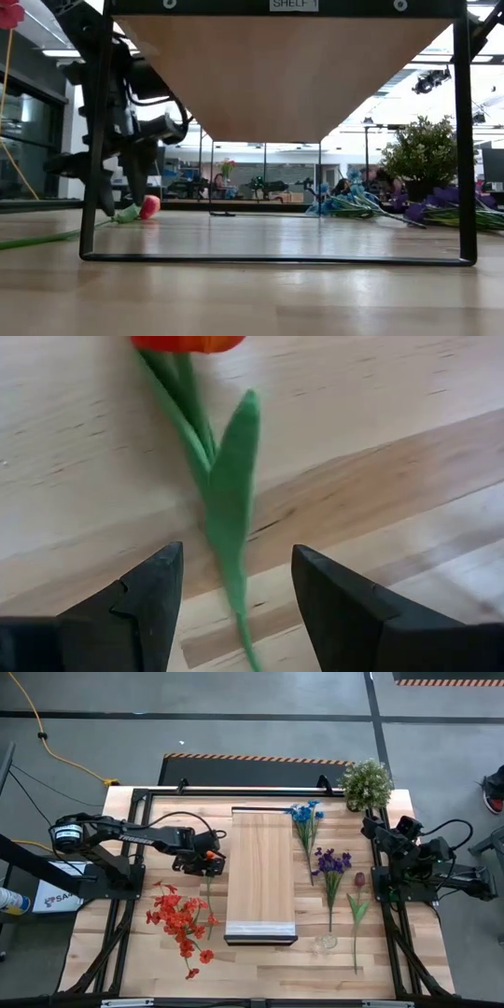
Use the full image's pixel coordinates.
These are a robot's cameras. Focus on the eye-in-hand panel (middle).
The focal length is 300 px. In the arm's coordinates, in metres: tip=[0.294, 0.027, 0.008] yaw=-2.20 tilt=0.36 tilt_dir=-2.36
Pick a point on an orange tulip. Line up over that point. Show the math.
Orange tulip: pixel (193, 392)
Spot straight below the gripper: (234, 550)
Error right in the picture ≈ -0.014 m
Error up in the picture ≈ 0.057 m
Picture right, in the arm's axes = (cos(yaw), sin(yaw)) = (cos(-2.20), sin(-2.20)) = (-0.589, -0.808)
Picture up, in the arm's axes = (-sin(yaw), cos(yaw)) = (0.808, -0.589)
Move = error right × picture right + error up × picture up = -0.014 × (-0.589, -0.808) + 0.057 × (0.808, -0.589) = (0.054, -0.022) m
New position = tip + move = (0.294, 0.027) + (0.054, -0.022) = (0.348, 0.005) m
Distance to move = √(0.054² + (-0.022)²) = 0.058 m
Lined up already (within 0.02 m)? 0.058 ≥ 0.02, so no
